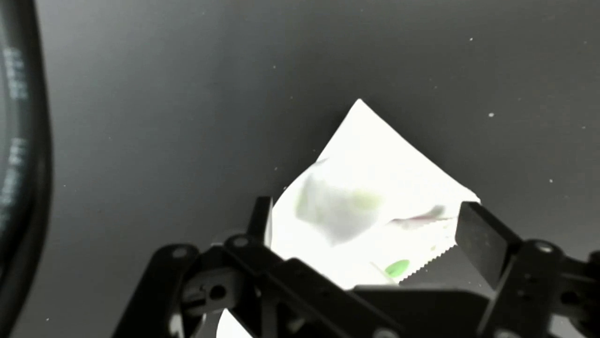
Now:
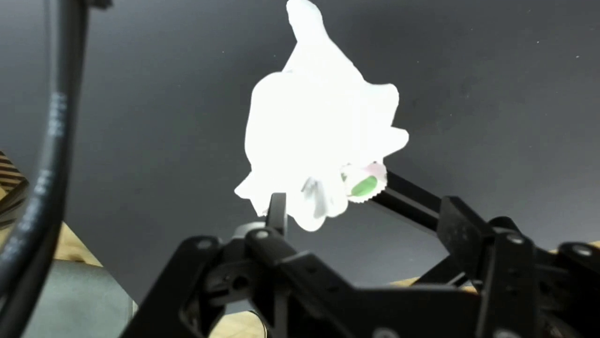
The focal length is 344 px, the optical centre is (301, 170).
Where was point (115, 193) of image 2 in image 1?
out of view
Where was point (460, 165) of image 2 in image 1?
out of view
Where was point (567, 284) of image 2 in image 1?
on the gripper
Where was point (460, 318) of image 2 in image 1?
on the gripper
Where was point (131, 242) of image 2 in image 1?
out of view
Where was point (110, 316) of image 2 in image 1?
out of view
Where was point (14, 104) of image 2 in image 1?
out of view
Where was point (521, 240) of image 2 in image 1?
on the gripper
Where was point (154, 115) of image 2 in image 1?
out of view
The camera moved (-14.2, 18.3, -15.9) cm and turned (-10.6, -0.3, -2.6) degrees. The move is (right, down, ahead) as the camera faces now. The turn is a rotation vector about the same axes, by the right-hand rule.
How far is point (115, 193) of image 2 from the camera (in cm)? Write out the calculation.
Same point in image 1: out of view, so can't triangulate
Estimated depth ≈ 51.6 cm
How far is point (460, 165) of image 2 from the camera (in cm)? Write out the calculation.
Same point in image 1: out of view, so can't triangulate
Estimated depth ≈ 49.8 cm
